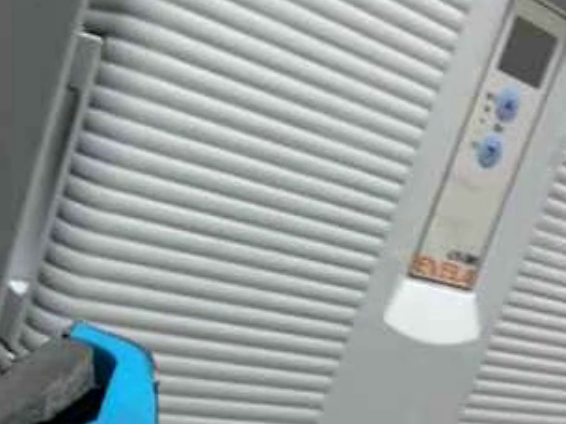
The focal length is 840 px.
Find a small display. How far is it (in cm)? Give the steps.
Pixel: (529, 51)
Edge pixels: (516, 79), (538, 26)
Size in pixels = √((538 - 516)² + (79 - 26)²) = 57 px
True size ≈ 2.1 cm
Depth = focal length × true size / size in pixels = 840 × 2.1 / 57 = 30.9 cm
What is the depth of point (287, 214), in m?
0.287
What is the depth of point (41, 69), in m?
0.286
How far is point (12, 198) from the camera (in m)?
0.292
